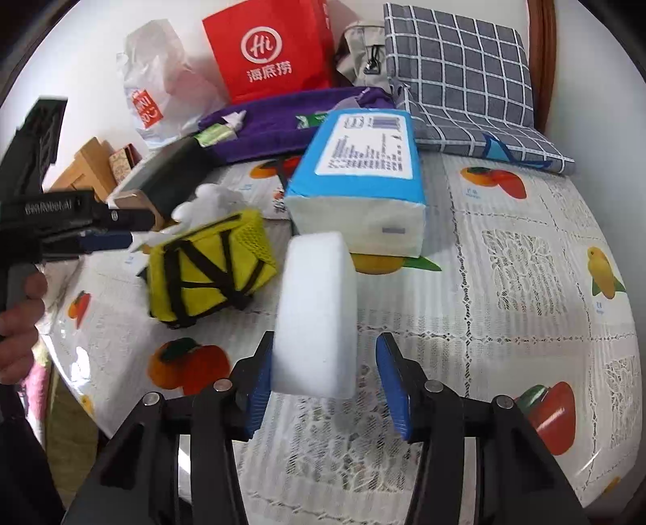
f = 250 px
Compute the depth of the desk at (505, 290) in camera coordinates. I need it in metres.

0.149 m

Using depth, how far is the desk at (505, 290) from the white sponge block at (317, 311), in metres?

0.141 m

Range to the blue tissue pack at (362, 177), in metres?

0.148 m

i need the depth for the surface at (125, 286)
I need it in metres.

0.210 m

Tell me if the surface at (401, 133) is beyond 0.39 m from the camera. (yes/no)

no

